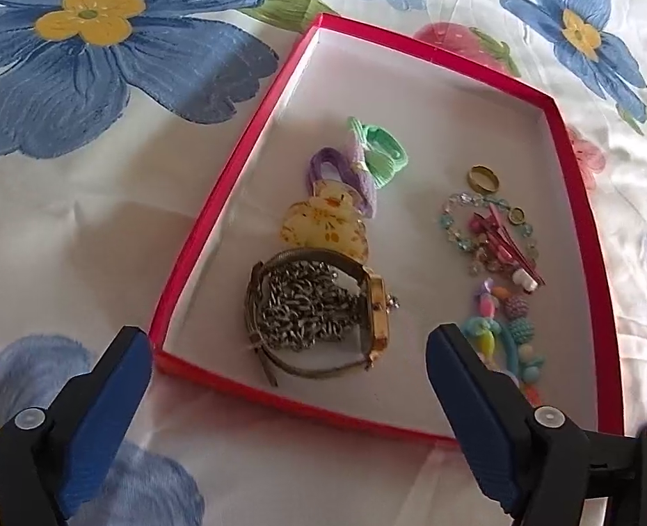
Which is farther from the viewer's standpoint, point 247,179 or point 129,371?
point 247,179

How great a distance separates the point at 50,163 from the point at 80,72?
0.247 feet

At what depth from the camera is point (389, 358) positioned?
188 millimetres

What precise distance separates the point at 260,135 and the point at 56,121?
0.380 ft

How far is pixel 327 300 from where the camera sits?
0.189 metres

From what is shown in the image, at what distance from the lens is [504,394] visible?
8.4cm

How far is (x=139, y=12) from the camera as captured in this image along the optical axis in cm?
25.5

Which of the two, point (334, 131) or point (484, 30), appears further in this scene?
point (484, 30)

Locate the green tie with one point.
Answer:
(379, 149)

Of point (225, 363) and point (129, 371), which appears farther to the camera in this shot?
point (225, 363)

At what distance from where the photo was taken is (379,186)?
24.0 cm

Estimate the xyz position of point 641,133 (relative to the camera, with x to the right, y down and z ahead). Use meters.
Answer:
(0.400, -0.146, 0.410)

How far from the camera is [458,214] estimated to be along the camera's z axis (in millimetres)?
245

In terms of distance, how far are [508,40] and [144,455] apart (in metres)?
0.479

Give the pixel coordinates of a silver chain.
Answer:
[298, 309]

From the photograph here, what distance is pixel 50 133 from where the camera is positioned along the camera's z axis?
188 millimetres

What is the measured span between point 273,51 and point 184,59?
69 millimetres

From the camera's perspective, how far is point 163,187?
19.8cm

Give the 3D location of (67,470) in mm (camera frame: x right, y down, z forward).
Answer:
(-45, 40, 62)
